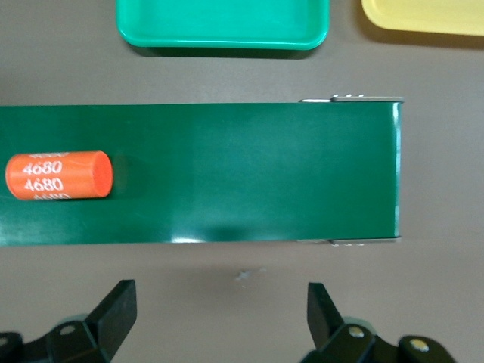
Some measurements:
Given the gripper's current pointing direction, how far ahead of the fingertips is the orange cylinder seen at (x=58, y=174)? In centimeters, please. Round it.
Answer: 11 centimetres
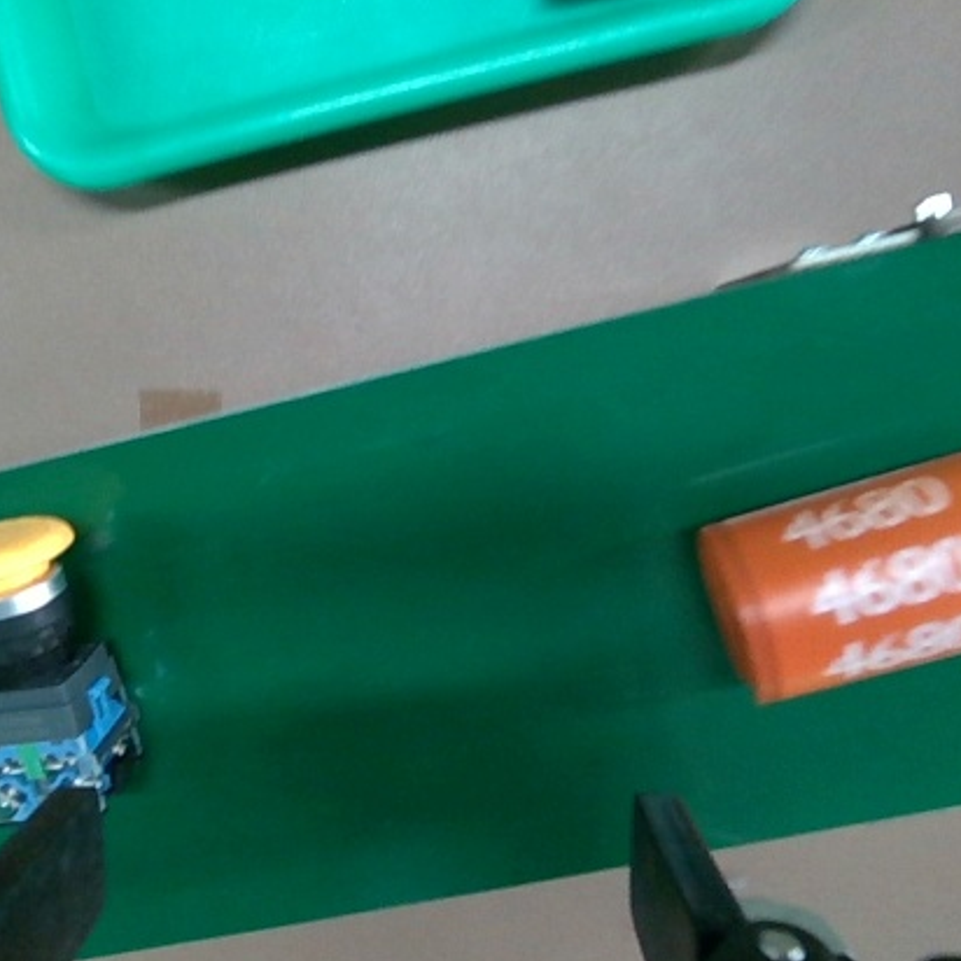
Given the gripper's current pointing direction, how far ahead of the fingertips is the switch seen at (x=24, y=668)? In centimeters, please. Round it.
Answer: 7 centimetres
